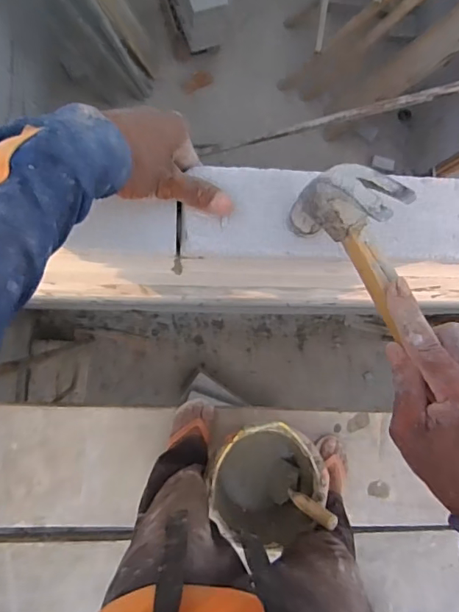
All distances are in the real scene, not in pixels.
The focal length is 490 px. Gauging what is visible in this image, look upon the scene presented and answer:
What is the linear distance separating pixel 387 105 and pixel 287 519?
6.622 ft

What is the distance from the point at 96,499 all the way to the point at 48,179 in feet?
4.060

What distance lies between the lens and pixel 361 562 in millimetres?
1386

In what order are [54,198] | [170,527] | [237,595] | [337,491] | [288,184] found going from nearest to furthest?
[54,198] → [288,184] → [237,595] → [170,527] → [337,491]

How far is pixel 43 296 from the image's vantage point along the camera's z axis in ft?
4.045

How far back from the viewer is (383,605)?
1.447 m

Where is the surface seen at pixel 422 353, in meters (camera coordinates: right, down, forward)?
(0.127, 0.031, 0.320)

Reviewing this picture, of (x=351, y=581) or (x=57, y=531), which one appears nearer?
(x=351, y=581)

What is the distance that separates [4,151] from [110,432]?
45.88 inches

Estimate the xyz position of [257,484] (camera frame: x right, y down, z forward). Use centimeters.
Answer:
(7.7, 47.8, 133.7)

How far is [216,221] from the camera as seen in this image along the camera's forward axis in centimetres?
40.5

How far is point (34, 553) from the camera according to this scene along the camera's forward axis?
4.322 ft

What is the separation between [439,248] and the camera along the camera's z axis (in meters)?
0.431

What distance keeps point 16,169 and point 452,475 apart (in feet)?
1.049

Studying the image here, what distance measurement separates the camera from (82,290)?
1.208m

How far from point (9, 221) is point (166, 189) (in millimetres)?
134

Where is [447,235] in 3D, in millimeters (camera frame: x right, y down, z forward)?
(195, -64, 430)

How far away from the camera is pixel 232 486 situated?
1.342 metres

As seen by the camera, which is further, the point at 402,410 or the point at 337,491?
the point at 337,491

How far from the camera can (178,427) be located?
1.326 m

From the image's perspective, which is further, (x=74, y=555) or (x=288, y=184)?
(x=74, y=555)

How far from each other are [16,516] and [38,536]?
7.8 centimetres

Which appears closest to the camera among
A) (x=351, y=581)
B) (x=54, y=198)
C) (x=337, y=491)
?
(x=54, y=198)
